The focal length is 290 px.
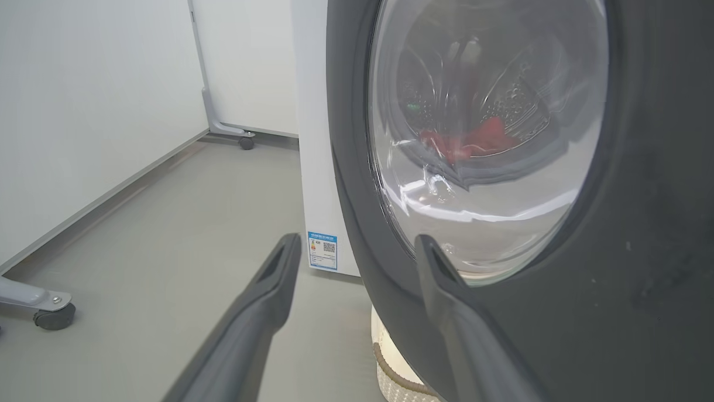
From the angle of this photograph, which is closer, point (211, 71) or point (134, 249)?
point (134, 249)

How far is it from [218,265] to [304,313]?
0.245m

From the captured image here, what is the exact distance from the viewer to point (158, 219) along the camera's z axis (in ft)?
2.586

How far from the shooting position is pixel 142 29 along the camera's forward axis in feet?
2.502

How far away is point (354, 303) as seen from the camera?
1.995 ft

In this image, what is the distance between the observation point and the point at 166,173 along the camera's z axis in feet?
3.210

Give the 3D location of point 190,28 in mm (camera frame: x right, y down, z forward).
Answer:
(-559, -579, 929)

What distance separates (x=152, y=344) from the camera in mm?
512

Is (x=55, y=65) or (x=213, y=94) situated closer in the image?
(x=55, y=65)

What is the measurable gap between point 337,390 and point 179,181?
819 millimetres

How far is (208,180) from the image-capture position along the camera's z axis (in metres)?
0.950

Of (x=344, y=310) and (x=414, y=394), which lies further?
(x=344, y=310)

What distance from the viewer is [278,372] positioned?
19.23 inches

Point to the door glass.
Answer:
(486, 136)

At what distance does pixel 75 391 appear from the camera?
437mm

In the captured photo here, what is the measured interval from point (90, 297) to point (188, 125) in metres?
0.649

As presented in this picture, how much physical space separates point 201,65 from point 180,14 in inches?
6.78

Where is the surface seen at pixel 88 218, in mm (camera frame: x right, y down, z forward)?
(-706, 46, 735)
